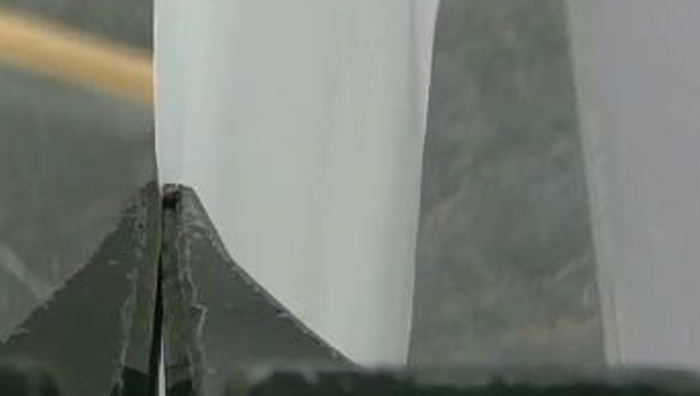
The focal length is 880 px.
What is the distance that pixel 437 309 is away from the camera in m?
0.575

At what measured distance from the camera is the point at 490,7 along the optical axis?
0.660 m

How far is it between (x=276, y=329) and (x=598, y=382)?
54mm

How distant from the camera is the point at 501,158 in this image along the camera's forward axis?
2.052 ft

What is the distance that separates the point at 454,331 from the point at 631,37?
0.817 ft

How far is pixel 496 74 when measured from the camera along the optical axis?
644 millimetres

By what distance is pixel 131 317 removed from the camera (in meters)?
0.089

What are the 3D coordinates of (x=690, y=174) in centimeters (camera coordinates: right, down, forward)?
(20.7, -1.7, 60.2)

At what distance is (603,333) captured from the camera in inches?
24.22

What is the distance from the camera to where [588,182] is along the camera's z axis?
2.122ft

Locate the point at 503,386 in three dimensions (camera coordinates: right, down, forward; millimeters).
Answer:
(5, 7, 36)

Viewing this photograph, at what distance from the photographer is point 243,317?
0.091m

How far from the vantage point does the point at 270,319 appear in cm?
9.1

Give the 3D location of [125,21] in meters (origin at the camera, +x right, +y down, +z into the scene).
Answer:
(-0.144, -0.113, 0.548)

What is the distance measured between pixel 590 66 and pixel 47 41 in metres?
0.387
